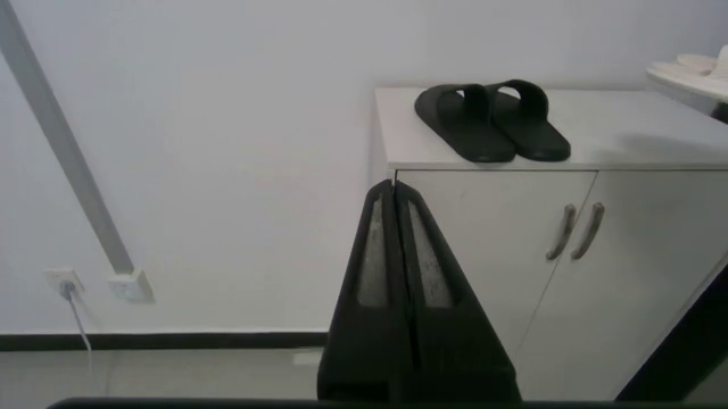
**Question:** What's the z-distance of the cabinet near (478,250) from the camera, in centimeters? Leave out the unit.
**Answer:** 48.2

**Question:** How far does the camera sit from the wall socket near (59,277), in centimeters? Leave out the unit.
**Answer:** 84.4

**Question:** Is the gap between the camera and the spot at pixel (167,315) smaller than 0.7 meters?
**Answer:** No

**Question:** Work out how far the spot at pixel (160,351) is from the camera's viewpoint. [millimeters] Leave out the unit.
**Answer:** 991

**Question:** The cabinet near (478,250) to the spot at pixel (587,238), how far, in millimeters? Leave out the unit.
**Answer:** 142

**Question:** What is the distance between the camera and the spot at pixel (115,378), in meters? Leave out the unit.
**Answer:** 0.939

